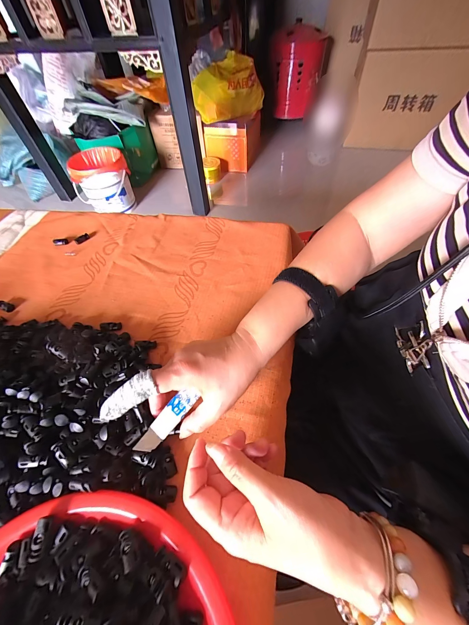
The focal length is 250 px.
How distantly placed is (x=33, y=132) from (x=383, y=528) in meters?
1.834

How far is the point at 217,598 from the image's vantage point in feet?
0.600

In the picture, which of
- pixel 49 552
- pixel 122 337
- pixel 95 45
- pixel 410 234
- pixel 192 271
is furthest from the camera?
pixel 95 45

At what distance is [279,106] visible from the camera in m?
1.882

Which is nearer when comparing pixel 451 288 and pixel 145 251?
pixel 451 288

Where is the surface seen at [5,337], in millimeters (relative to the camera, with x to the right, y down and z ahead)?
(-312, 34, 345)

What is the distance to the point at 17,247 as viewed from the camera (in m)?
0.489

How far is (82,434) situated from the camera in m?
0.252

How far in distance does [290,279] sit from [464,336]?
0.153 m

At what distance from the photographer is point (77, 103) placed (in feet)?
4.186

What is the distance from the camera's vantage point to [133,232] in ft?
1.597

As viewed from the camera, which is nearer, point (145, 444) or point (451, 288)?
point (451, 288)

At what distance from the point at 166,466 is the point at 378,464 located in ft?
0.742

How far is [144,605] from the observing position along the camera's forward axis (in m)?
0.179

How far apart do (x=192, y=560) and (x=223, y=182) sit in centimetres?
177.5

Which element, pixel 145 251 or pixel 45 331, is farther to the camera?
pixel 145 251

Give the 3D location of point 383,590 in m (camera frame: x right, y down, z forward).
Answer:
(0.086, 0.160, 0.146)

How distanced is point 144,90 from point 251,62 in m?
0.601

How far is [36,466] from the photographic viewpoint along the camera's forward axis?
24.0 centimetres

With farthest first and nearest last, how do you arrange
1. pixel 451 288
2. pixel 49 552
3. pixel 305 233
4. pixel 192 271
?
pixel 305 233, pixel 192 271, pixel 49 552, pixel 451 288

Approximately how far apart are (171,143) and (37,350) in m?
1.695

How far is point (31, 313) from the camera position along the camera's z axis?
385mm

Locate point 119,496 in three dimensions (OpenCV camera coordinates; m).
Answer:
(-0.101, 0.162, 0.222)
